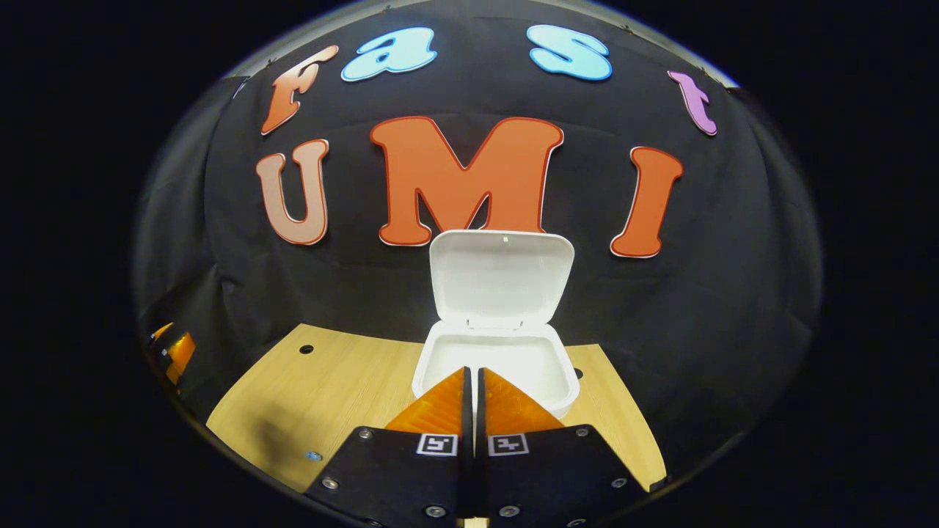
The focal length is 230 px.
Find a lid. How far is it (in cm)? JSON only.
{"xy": [500, 270], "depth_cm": 33.4}
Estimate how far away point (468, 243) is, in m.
0.313
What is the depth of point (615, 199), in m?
0.403
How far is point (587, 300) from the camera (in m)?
0.542
